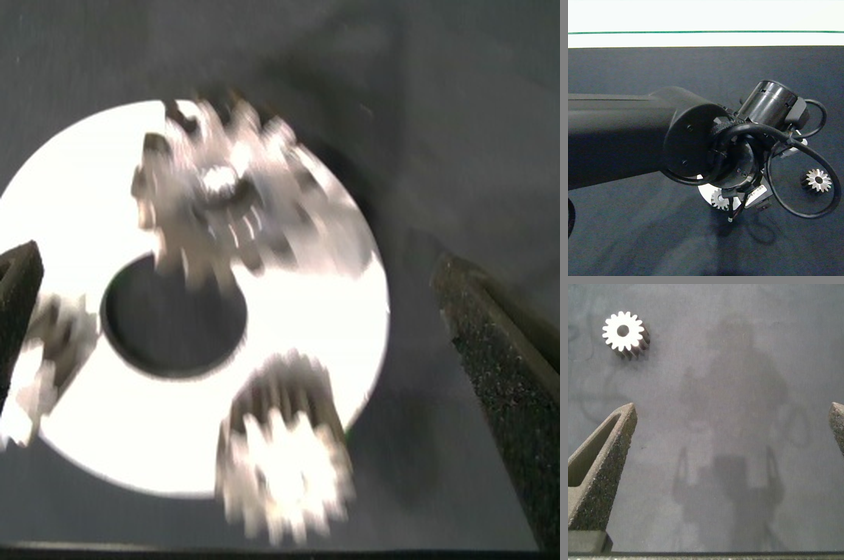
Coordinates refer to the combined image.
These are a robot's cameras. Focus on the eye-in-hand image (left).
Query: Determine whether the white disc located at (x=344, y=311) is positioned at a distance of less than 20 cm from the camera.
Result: Yes
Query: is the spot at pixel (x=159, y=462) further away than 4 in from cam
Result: Yes
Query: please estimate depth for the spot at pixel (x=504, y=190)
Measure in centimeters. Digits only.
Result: 16.5
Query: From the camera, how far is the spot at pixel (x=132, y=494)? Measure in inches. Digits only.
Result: 7.6
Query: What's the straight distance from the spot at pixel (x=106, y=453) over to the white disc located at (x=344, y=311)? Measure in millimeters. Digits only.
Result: 102
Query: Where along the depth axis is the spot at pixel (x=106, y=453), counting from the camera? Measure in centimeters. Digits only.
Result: 18.2
